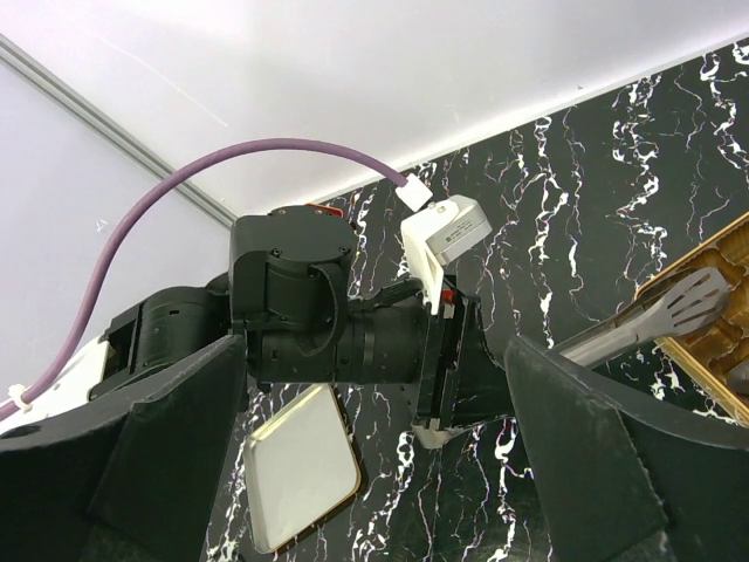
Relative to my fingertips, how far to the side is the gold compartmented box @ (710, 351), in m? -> 0.306 m right.
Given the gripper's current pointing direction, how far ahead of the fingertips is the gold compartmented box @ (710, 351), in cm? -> 13.9 cm.
